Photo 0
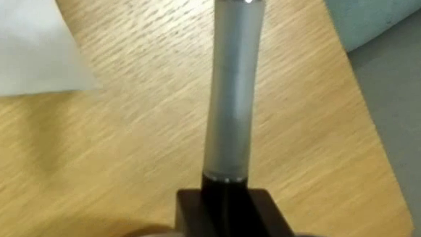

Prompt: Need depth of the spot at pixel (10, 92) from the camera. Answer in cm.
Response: 21.8 cm

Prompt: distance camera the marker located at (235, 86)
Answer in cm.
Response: 14.9 cm

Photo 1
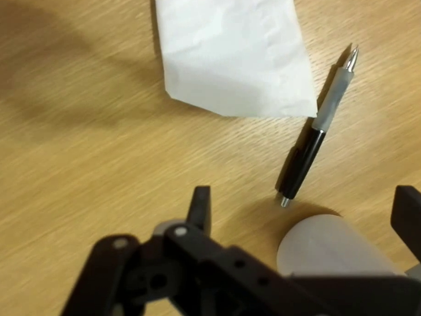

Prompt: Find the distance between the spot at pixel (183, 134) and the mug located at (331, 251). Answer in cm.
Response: 14.4 cm

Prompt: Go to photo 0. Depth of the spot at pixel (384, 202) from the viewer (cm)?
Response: 35.6 cm

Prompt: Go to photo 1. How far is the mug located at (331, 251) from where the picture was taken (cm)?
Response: 25.0 cm

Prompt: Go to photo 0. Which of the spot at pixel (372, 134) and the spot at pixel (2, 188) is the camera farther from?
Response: the spot at pixel (372, 134)

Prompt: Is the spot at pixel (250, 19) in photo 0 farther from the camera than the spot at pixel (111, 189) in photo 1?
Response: no

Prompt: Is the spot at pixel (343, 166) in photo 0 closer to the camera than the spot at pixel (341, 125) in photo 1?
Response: no

